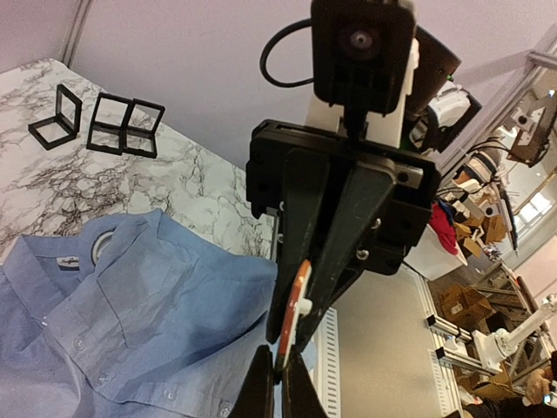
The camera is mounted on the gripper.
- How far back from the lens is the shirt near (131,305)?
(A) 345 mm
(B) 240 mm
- B
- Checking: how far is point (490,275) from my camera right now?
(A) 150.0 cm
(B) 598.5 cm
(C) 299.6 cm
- C
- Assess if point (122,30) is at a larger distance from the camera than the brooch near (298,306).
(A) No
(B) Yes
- B
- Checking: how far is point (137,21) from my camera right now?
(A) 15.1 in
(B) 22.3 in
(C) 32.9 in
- B
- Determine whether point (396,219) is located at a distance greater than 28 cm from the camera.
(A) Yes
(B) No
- B
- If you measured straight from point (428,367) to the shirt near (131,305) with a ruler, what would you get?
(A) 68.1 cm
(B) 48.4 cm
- A
